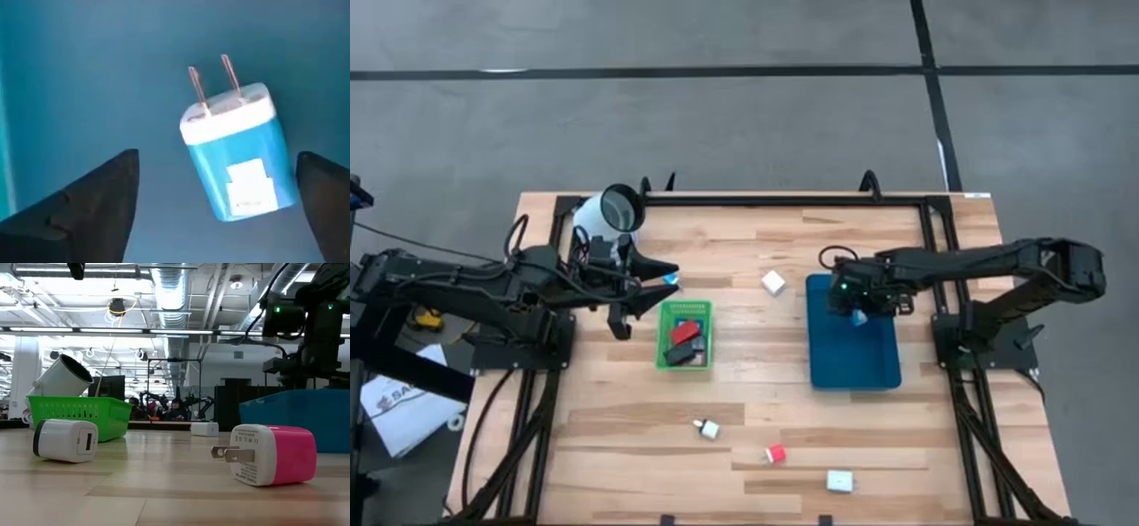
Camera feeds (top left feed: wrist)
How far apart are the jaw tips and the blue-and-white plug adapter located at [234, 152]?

Distance is 1.3cm.

